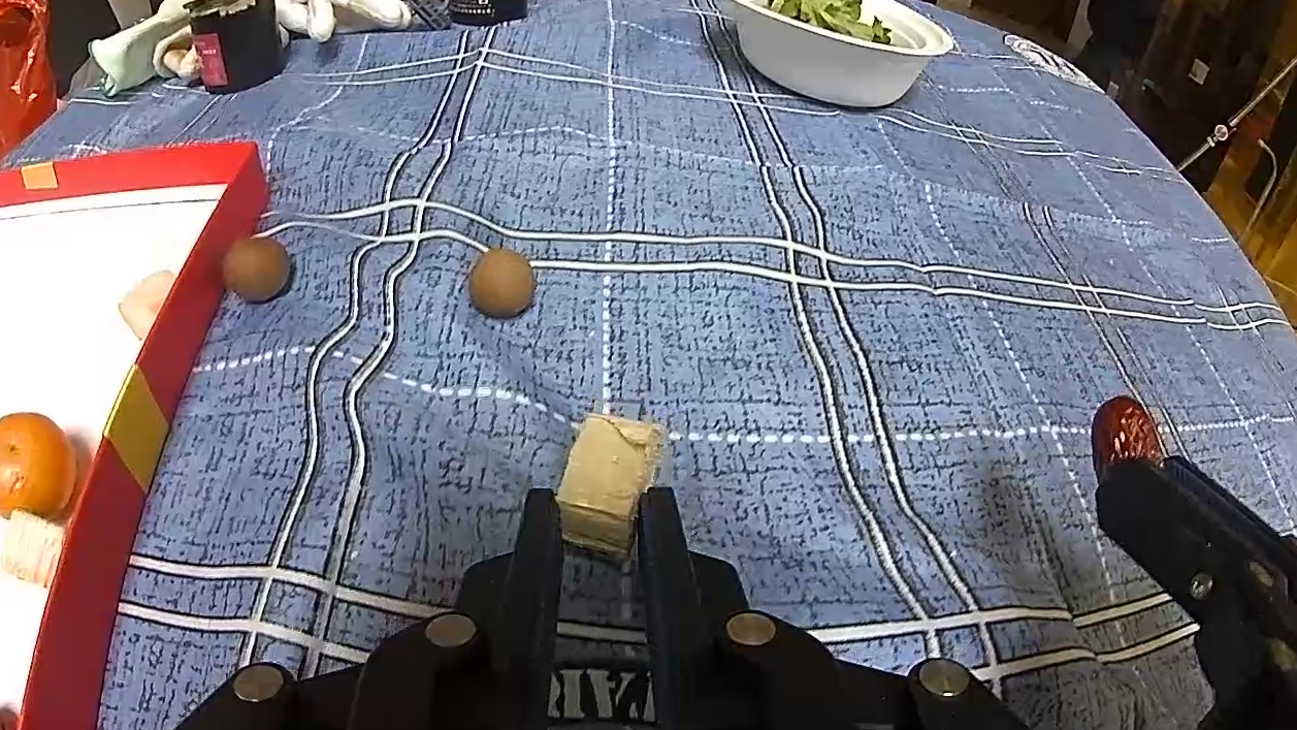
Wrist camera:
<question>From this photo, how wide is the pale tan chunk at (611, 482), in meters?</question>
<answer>0.015 meters</answer>
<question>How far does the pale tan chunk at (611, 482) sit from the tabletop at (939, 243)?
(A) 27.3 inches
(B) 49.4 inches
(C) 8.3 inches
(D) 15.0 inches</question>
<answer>C</answer>
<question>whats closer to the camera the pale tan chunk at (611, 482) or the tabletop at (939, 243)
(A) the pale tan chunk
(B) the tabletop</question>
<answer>A</answer>
